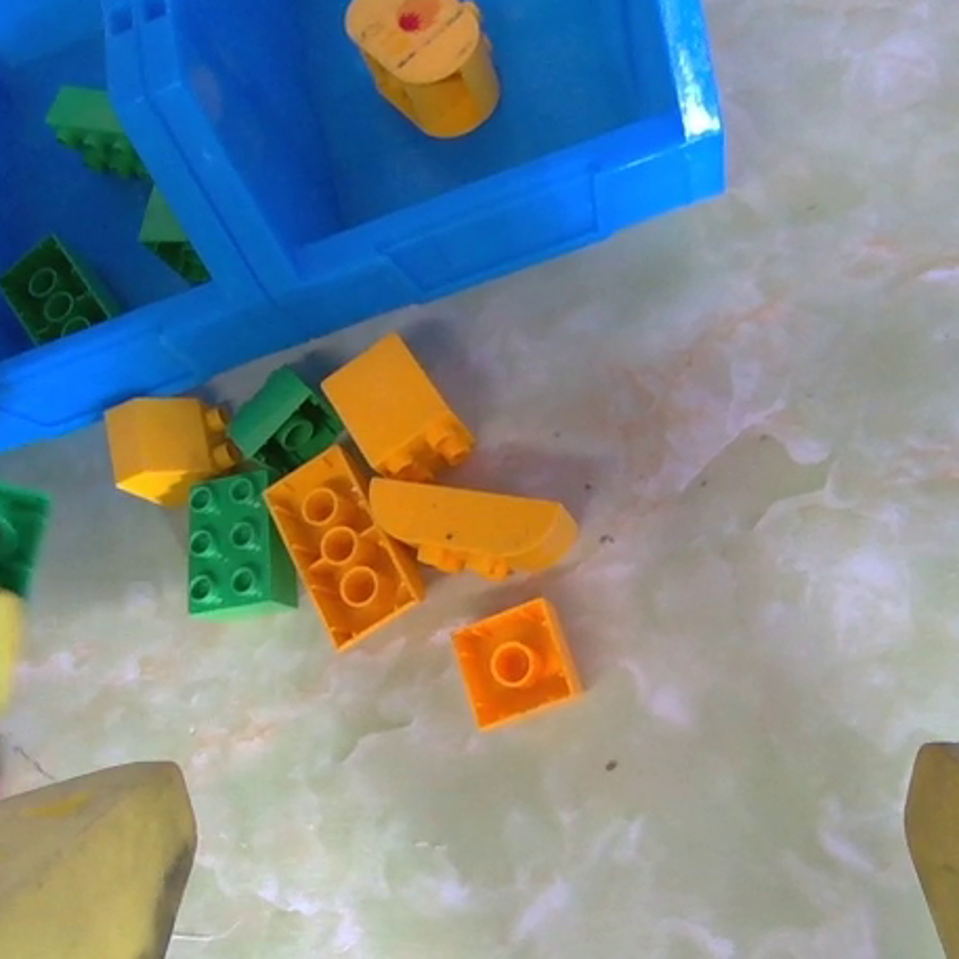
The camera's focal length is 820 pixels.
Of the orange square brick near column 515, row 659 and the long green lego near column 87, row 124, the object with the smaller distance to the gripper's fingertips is the orange square brick.
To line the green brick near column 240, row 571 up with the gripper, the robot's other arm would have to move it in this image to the right.
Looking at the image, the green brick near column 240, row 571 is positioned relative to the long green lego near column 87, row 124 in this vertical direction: down.
